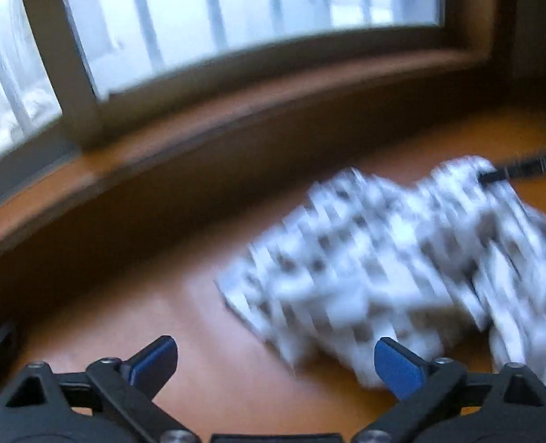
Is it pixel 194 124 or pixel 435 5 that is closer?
pixel 194 124

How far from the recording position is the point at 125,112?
330 millimetres

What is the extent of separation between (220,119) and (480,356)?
0.321 meters

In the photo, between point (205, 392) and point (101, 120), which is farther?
point (101, 120)

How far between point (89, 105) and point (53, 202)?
11.4 centimetres

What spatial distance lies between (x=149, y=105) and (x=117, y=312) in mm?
225

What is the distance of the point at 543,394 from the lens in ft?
0.192

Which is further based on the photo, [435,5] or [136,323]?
[435,5]

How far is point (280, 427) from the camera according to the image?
0.612ft

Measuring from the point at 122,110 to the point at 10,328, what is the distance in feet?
0.855

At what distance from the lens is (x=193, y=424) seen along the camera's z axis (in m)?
0.193

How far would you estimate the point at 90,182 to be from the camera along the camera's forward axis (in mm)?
274

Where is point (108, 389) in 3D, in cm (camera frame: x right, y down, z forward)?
(-4.2, 4.2, 6.9)

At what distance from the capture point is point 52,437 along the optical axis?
45 millimetres

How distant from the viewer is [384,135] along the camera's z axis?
44.5cm

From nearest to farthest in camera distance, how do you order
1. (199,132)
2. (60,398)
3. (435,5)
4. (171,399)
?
1. (60,398)
2. (171,399)
3. (199,132)
4. (435,5)

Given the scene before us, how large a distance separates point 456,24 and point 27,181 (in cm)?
80.6

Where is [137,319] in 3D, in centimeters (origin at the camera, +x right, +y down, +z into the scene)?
(-11.9, 8.3, 26.6)

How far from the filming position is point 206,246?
1.062 ft

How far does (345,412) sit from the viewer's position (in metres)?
0.189

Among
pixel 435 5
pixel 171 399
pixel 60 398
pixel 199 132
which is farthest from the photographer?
pixel 435 5

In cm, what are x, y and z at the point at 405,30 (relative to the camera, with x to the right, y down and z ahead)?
(23.6, -35.3, 49.6)

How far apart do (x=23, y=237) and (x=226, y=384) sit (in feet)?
0.743
